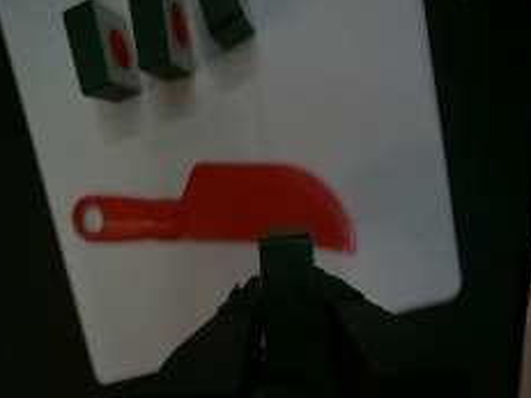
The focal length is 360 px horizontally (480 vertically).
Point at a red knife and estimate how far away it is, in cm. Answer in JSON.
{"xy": [205, 205], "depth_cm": 24.1}
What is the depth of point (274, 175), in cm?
23.1
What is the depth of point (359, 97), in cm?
21.5
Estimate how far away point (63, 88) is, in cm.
24.4
